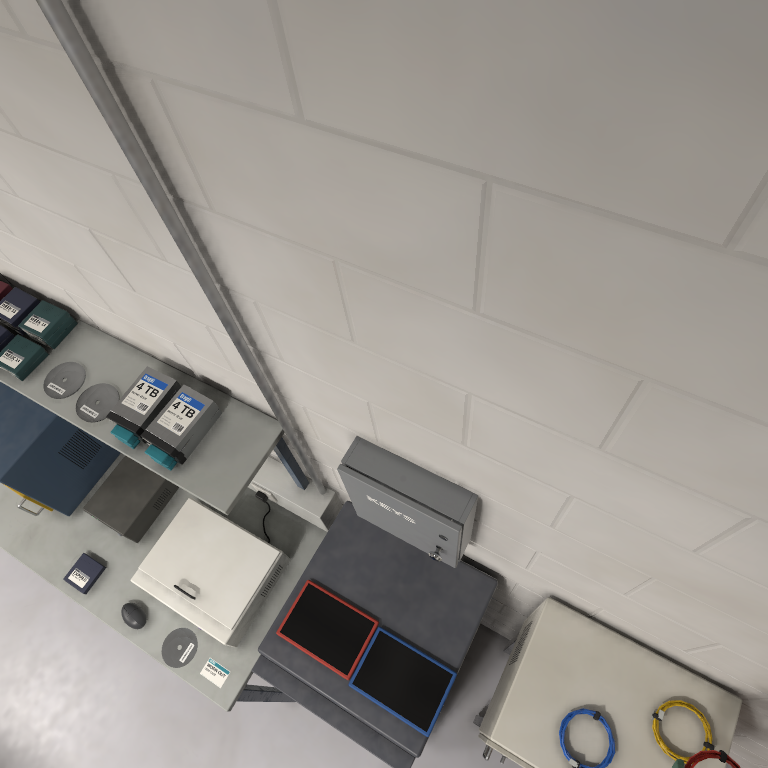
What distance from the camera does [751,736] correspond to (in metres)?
1.723

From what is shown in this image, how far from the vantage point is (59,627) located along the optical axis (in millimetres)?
2809

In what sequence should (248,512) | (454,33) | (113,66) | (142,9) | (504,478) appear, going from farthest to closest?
(248,512) → (504,478) → (113,66) → (142,9) → (454,33)

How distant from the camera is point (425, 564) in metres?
1.685

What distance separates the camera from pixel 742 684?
1.339m

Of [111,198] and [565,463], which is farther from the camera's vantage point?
[111,198]

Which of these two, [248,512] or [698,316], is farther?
[248,512]

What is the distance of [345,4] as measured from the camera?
43.6 cm

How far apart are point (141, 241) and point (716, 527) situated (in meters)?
1.027

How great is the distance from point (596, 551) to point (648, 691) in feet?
1.915

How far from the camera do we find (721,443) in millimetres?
640

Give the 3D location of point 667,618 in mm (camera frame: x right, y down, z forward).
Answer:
(609, 504, 1228)

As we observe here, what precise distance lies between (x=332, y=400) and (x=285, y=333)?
216 millimetres

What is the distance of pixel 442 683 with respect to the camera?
1.519 metres

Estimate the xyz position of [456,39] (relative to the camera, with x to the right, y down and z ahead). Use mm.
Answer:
(52, -249, 414)

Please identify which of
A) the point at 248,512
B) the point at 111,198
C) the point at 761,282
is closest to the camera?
the point at 761,282

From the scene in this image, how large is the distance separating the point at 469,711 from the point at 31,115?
2607 millimetres

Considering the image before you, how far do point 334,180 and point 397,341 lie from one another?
0.919ft

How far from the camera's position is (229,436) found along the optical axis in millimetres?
1504

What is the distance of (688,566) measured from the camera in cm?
95.4

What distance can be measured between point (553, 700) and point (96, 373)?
4.952ft

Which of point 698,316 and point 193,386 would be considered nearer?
point 698,316

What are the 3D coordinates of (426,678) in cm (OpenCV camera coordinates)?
(11.4, 78.7, 152.8)
